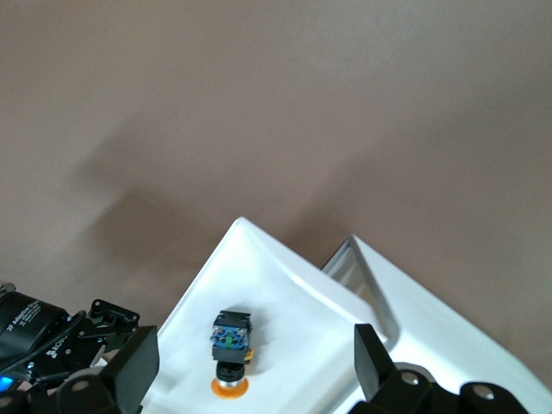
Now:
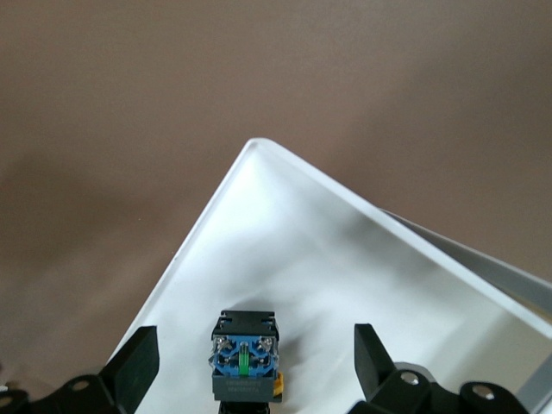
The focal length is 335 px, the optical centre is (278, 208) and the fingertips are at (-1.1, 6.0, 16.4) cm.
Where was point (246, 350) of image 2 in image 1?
[230, 334]
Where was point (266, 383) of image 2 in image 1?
[240, 353]
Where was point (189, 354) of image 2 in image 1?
[201, 333]
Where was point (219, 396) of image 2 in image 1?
[216, 357]
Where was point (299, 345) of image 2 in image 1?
[265, 334]
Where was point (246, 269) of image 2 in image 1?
[235, 288]
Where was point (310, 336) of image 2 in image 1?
[271, 329]
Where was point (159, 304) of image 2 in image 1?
[185, 304]
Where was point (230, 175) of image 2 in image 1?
[225, 239]
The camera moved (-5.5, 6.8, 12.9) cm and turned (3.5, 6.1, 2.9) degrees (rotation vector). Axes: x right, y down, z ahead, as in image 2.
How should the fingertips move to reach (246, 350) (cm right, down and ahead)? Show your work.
Same point in image 1: (230, 334)
Lens distortion: small
Without the rotation = (230, 334) rotated by (-3.5, -6.1, -2.9) degrees = (198, 364)
Parallax in x = 198 - 246 = -48 px
Pixels from centre = 198 - 278 = -80 px
Depth = (focal length * move right - pixels from centre * move ahead) / parallax = (335 * (-5.5) - (-80) * 12.9) / (-48) = (-1842.5 - (-1032)) / (-48) = -810.5 / (-48) = 16.9 cm
Right of the camera = (x - centre x) * depth / focal length = (246 - 278) * 16.9 / 335 = -1.6 cm
Down from the camera = (y - centre y) * depth / focal length = (350 - 208) * 16.9 / 335 = 7.2 cm
Offset = (right, down, depth) - fingertips = (-1.6, 7.2, 16.9) - (-1.1, 6.0, 16.4) = (-0.5, 1.2, 0.5) cm
Between the fingers? maybe
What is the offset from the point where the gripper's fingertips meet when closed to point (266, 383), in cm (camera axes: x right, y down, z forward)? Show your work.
Same point in image 1: (240, 353)
Lens distortion: small
Without the rotation = (240, 353) rotated by (-3.5, -6.1, -2.9) degrees = (210, 384)
Parallax in x = 210 - 266 = -56 px
Pixels from centre = 210 - 278 = -68 px
Depth = (focal length * move right - pixels from centre * move ahead) / parallax = (335 * (-5.5) - (-68) * 12.9) / (-56) = (-1842.5 - (-877.2)) / (-56) = -965.3 / (-56) = 17.2 cm
Right of the camera = (x - centre x) * depth / focal length = (266 - 278) * 17.2 / 335 = -0.6 cm
Down from the camera = (y - centre y) * depth / focal length = (383 - 208) * 17.2 / 335 = 9.0 cm
Offset = (right, down, depth) - fingertips = (-0.6, 9.0, 17.2) - (-1.1, 6.0, 16.4) = (0.5, 3.0, 0.8) cm
Between the fingers? no
